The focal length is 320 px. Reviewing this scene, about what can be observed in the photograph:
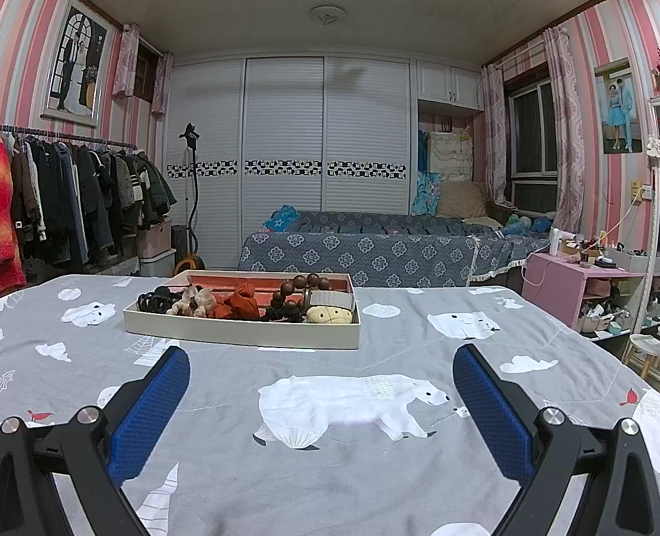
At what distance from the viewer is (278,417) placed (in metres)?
0.258

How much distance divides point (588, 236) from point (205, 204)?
150.14 inches

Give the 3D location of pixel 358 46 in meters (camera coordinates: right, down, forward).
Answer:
(0.353, -2.552, 3.067)

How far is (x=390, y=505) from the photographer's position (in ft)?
0.532

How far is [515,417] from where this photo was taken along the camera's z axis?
2.48 inches

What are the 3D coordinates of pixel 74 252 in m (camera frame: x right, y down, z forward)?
(-1.497, -0.082, 1.449)

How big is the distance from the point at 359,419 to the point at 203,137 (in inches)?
149.01

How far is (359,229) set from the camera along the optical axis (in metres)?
3.011

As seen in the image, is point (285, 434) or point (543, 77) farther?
point (543, 77)

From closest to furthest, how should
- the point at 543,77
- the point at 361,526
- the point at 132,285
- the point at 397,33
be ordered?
1. the point at 361,526
2. the point at 132,285
3. the point at 543,77
4. the point at 397,33

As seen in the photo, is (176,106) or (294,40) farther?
(176,106)

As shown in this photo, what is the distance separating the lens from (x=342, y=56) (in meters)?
3.159

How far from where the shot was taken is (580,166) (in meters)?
1.769

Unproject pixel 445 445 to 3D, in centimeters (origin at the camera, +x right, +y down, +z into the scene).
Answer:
(9.2, 14.0, 21.5)

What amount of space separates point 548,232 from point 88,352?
2988mm

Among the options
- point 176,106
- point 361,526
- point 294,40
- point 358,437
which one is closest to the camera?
point 361,526

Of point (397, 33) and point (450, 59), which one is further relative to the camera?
point (450, 59)

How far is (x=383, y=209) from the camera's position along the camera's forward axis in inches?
142.02

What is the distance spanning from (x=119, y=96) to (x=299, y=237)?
2376 millimetres

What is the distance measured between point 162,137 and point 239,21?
166.6 centimetres

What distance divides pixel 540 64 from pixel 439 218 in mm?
2038

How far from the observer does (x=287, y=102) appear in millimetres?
3280

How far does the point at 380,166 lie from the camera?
3.495 meters
